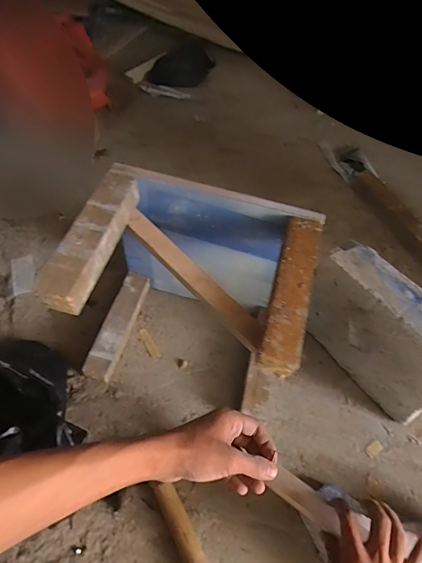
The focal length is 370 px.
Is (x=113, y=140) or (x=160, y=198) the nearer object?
(x=160, y=198)

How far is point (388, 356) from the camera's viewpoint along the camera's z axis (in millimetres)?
538

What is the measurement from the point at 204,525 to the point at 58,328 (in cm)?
39.3

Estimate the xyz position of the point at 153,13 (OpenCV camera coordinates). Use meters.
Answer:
(-0.220, -1.020, 1.403)

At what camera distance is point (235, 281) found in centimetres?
63.4

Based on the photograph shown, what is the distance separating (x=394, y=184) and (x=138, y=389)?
789 mm

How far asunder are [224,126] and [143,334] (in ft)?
2.128

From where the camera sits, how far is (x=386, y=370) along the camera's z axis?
557mm

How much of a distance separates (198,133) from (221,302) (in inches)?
27.44

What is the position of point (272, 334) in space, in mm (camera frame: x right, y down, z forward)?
(64, 55, 383)

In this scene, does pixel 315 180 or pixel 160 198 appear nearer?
pixel 160 198

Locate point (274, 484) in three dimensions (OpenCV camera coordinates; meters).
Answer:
(0.082, 0.260, 0.474)

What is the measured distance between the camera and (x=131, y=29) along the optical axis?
1.298 metres

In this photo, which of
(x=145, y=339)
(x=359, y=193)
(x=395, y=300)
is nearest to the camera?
(x=395, y=300)

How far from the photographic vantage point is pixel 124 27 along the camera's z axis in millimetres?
1284

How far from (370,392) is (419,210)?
1.691ft

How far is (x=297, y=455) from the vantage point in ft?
1.893

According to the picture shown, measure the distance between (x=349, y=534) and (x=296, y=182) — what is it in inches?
28.36

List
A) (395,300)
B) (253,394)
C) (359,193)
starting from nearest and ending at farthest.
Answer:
(395,300) → (253,394) → (359,193)

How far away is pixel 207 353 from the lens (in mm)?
656

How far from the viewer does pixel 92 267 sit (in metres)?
0.426

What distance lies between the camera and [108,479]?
1.045 ft

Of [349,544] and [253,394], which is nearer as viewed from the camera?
[349,544]
